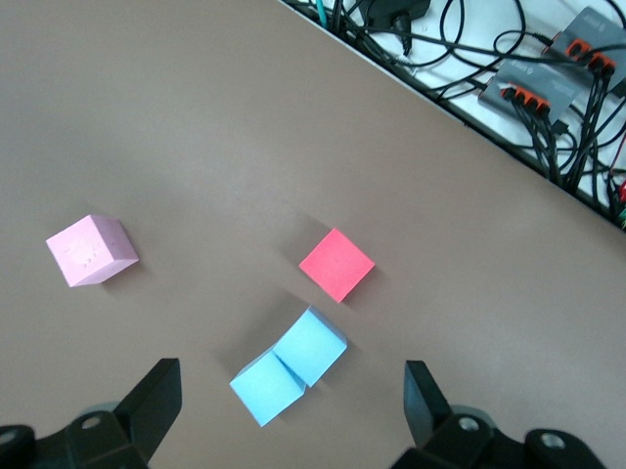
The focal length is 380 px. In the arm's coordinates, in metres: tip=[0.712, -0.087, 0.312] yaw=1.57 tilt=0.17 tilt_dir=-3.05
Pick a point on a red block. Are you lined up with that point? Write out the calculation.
Red block: at (336, 265)
Going straight down, the gripper lands at: (311, 313)
Gap right in the picture ≈ 0.029 m
Gap up in the picture ≈ 0.052 m
Picture right, in the arm's axes = (cos(yaw), sin(yaw)) = (cos(1.57), sin(1.57)) = (0.001, 1.000)
Picture up, in the arm's axes = (-sin(yaw), cos(yaw)) = (-1.000, 0.001)
Move = gap right × picture right + gap up × picture up = 0.029 × (0.001, 1.000) + 0.052 × (-1.000, 0.001) = (-0.052, 0.029) m
New position = tip + move = (0.712, -0.087) + (-0.052, 0.029) = (0.660, -0.058) m
Distance to move = √((-0.052)² + 0.029²) = 0.060 m
Lined up (within 0.02 m)? 0.060 ≥ 0.02, so no
